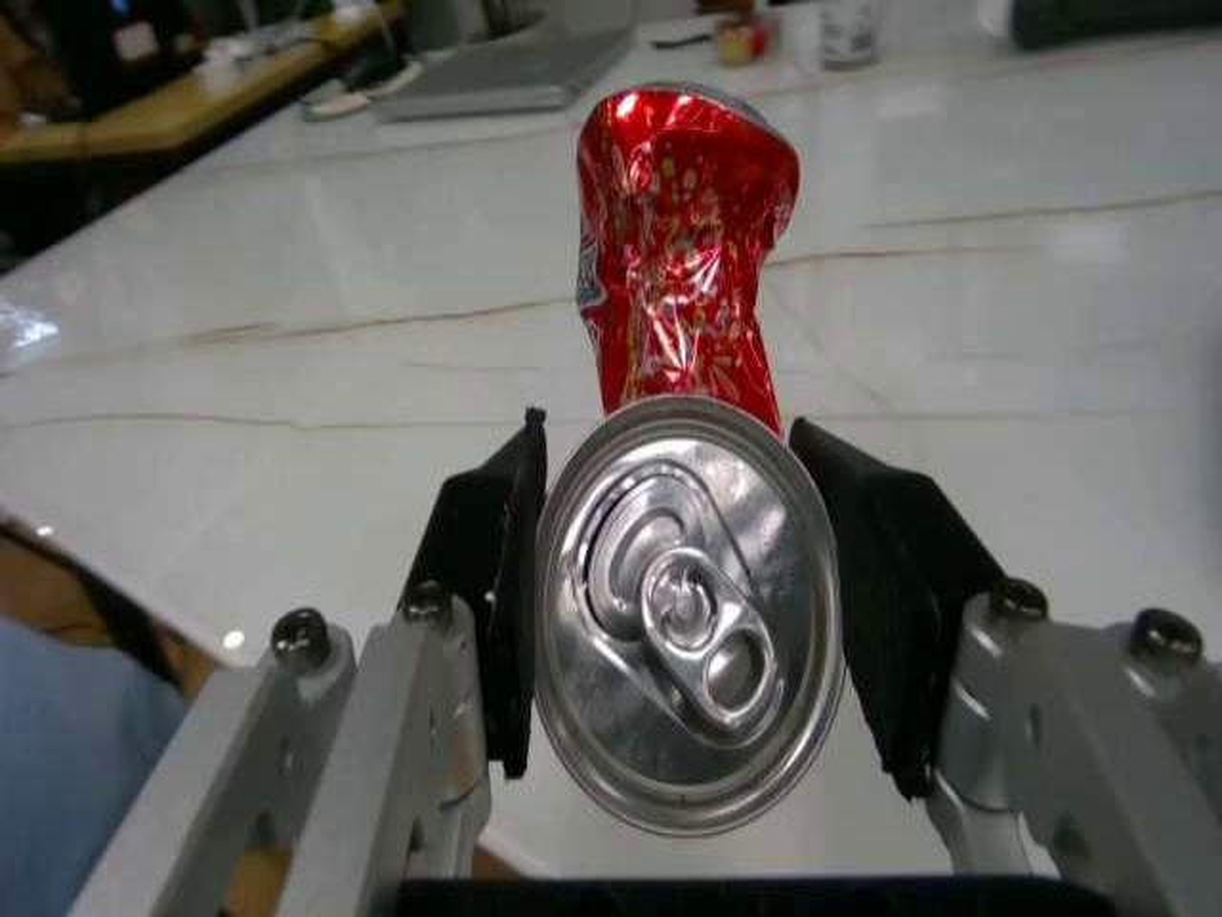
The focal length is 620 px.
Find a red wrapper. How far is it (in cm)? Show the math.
Location: (690, 180)
Edge pixels: (581, 248), (759, 261)
Size in the image = √((759 − 581)² + (261 − 248)²) = 178 px
Real size ≈ 4.4 cm
Distance = focal length × real size ÷ size in the image = 620 × 4.4 ÷ 178 = 15.3 cm
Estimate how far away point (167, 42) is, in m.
1.50
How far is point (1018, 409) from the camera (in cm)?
24.9
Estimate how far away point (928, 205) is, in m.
0.36
